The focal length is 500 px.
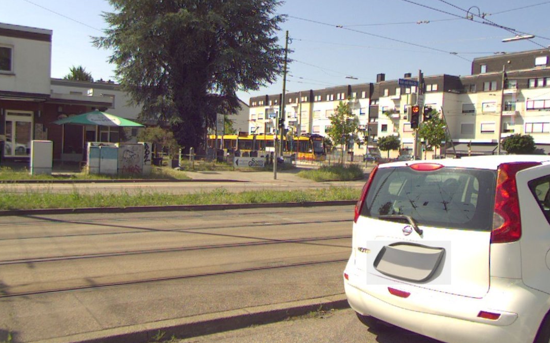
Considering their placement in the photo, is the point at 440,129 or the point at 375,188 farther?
the point at 440,129

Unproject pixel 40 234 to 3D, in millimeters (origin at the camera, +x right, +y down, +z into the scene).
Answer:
(-3669, 951, 7586)

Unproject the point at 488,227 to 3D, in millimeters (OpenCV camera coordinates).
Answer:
(1364, 344, 3417)

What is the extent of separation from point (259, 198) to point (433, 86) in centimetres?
6736

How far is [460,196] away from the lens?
3.90 meters

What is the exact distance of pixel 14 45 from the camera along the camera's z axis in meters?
24.5

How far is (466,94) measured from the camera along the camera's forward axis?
245 ft

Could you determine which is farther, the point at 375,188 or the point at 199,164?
the point at 199,164

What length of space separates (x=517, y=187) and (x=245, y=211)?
8.28 metres

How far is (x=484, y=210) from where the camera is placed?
11.4 feet

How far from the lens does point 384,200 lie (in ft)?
14.2

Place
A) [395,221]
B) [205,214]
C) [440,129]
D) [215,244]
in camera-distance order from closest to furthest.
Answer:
[395,221], [215,244], [205,214], [440,129]

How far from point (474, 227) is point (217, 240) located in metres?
5.14

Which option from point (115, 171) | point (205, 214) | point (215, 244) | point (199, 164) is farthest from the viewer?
point (199, 164)

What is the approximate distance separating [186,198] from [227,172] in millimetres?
14001

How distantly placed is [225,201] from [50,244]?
576 cm

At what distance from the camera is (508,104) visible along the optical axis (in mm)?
69110

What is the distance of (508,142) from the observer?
63645mm

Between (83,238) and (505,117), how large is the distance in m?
71.5

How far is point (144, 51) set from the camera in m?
35.2

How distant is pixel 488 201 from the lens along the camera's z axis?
3.45m

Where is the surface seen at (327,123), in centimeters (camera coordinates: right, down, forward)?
(799, -722, 7910)
